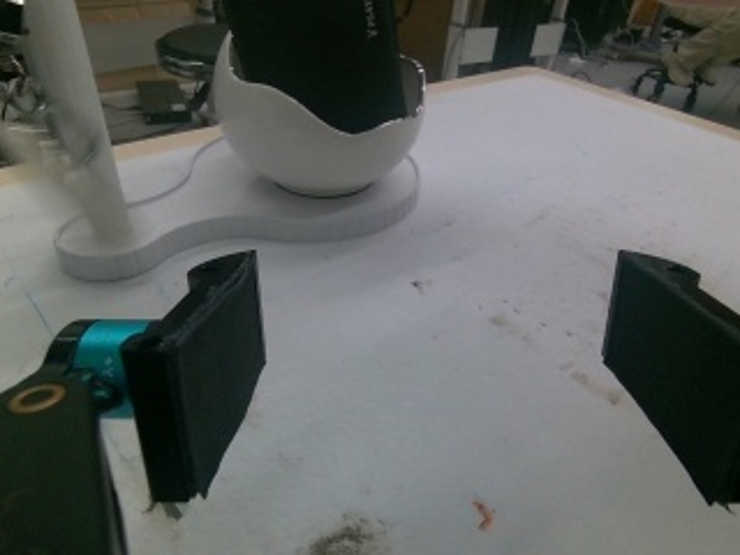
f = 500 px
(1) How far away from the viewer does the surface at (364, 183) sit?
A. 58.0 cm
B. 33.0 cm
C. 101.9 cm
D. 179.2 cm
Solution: B.
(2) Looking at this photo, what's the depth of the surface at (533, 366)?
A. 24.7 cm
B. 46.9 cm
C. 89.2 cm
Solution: A.
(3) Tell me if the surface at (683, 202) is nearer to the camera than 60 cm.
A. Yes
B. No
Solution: A.
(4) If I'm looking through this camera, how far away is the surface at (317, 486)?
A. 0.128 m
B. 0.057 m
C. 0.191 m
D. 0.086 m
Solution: C.
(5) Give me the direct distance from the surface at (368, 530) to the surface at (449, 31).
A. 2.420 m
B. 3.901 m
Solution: A.
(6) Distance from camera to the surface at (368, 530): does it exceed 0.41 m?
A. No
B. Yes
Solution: A.
